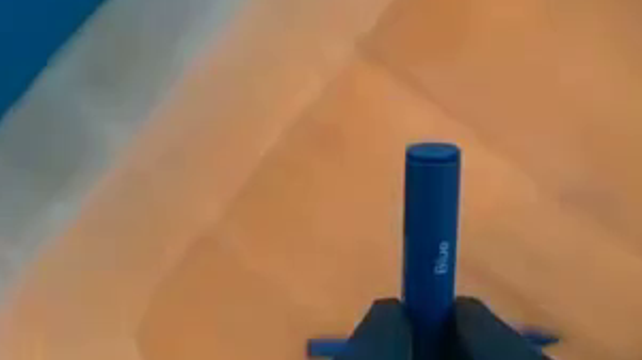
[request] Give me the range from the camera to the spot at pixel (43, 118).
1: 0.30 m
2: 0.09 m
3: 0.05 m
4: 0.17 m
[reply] 1: 0.30 m
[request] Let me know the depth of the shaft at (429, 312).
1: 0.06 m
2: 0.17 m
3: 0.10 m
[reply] 3: 0.10 m
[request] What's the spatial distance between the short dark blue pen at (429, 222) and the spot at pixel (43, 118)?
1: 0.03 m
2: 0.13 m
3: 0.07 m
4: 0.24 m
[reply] 4: 0.24 m
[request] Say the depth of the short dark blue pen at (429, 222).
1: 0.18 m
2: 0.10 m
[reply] 2: 0.10 m
